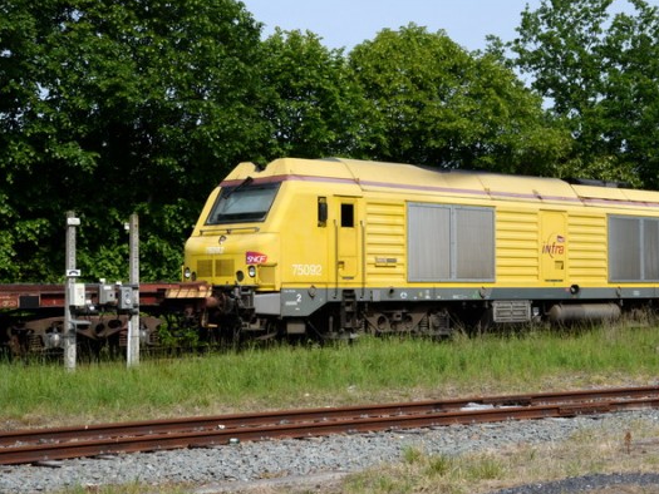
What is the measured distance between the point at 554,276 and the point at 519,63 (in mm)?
21022

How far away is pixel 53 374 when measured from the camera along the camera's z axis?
14.1 meters

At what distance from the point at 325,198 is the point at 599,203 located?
24.7ft

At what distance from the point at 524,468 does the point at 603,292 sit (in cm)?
1383

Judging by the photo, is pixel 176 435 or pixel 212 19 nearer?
pixel 176 435

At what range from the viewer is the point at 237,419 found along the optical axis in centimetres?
1161

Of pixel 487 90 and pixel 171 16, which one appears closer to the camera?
pixel 171 16

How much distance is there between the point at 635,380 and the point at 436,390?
368cm

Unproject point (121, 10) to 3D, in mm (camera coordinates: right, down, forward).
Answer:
(-4635, -5273, 22813)

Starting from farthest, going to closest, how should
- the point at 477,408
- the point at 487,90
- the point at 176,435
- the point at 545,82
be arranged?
the point at 545,82 → the point at 487,90 → the point at 477,408 → the point at 176,435

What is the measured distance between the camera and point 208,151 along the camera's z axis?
75.8 feet

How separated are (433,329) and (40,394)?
8.67 m

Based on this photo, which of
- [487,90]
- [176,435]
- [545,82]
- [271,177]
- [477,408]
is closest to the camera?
[176,435]

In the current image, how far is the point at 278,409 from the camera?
13.1m

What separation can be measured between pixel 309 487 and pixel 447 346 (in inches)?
346

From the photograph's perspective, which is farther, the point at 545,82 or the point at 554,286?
the point at 545,82

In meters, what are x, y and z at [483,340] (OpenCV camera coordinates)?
(2.87, 1.74, 18.78)

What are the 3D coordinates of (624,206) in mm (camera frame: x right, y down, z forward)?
(6701, -926, 22776)

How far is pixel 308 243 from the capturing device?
57.6 ft

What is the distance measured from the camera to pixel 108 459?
984cm

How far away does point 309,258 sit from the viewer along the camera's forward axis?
1756cm

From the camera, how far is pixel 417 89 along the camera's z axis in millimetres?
30730

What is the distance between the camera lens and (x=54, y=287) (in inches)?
648
